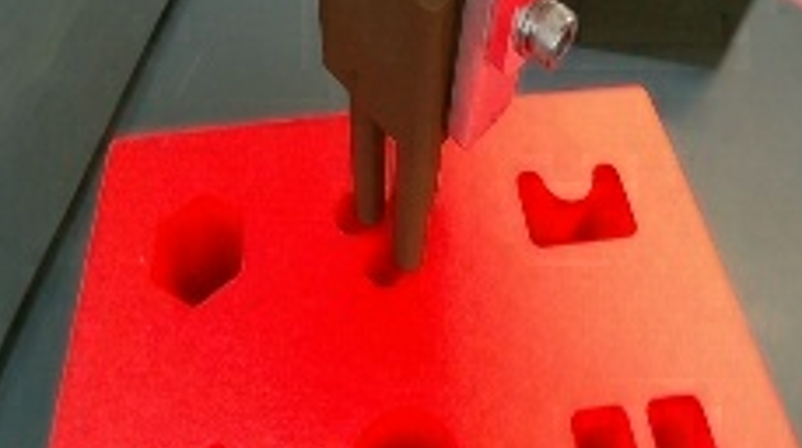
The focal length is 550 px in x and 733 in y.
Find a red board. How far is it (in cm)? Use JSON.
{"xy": [590, 397], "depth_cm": 17.5}
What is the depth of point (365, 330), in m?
0.186
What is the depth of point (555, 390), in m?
0.176
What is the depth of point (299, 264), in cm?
19.8
